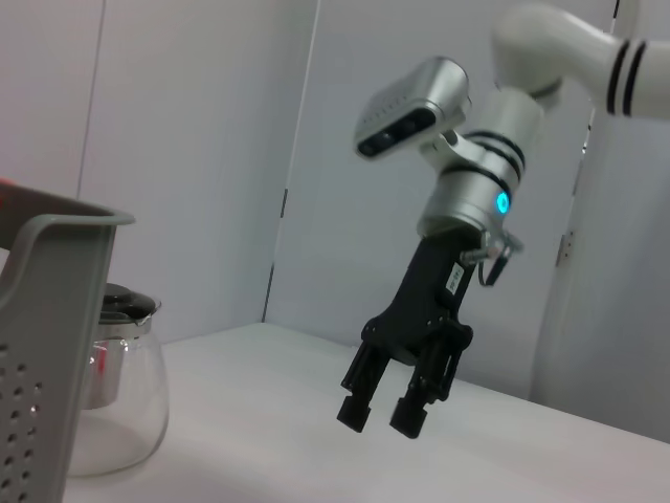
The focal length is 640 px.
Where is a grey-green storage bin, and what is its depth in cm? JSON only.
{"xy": [57, 238], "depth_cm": 26.3}
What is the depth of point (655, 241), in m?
0.825
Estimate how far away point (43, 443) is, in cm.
28.6
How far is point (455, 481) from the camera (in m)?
0.552
